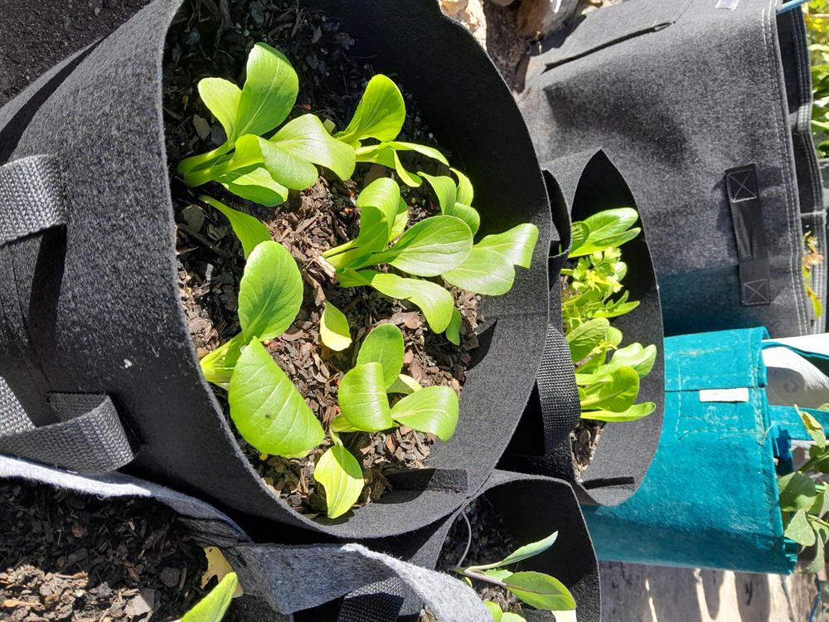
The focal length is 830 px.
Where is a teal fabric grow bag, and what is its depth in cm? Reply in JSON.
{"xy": [709, 465], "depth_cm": 88.2}
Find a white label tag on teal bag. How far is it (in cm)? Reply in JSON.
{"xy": [724, 395], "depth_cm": 89.9}
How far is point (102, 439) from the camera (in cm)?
50.3
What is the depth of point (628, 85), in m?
0.986
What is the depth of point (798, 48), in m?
0.988
